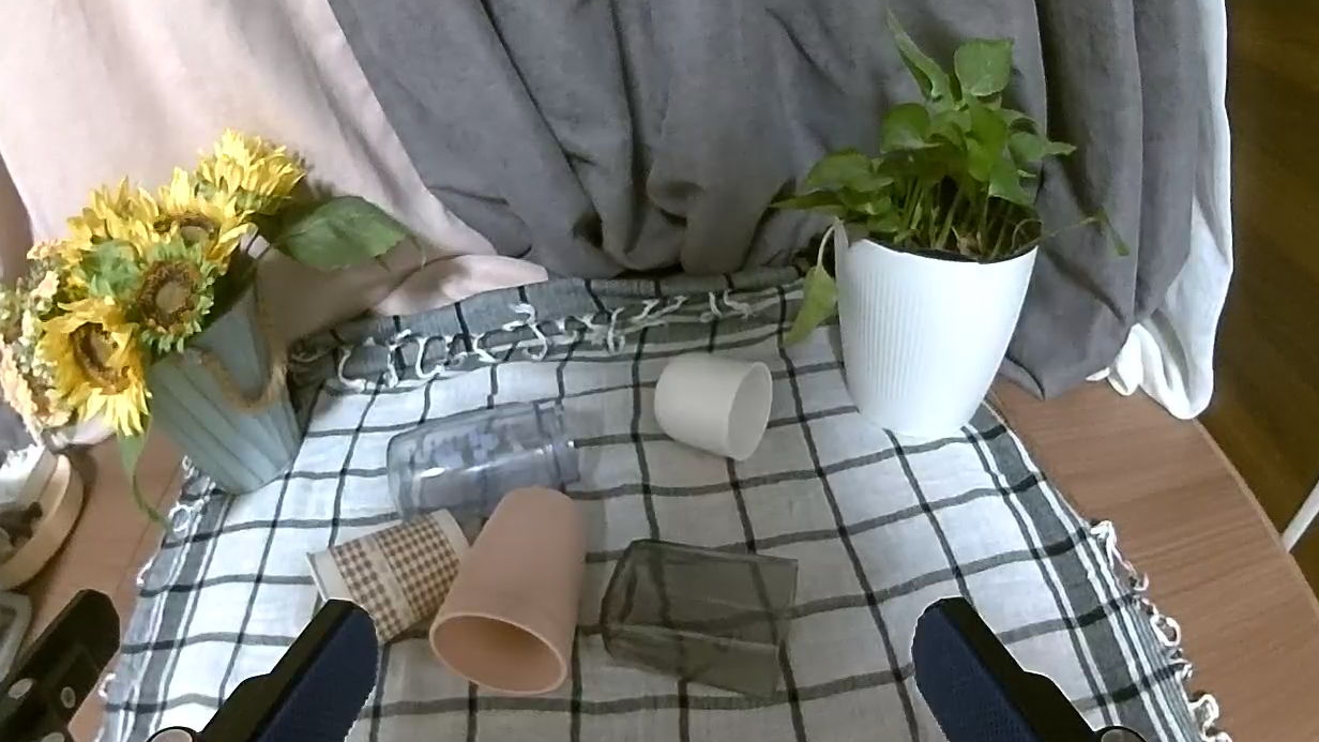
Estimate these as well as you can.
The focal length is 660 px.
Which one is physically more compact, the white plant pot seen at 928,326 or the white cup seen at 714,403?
The white cup.
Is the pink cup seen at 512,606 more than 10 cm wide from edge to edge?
No.
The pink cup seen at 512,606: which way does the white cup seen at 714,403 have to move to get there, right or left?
Left.
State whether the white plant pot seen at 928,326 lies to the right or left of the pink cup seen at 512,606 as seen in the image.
Right.
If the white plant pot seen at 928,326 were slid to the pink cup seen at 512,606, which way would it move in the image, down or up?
Down.
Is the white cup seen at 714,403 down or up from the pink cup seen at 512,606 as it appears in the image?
Up.
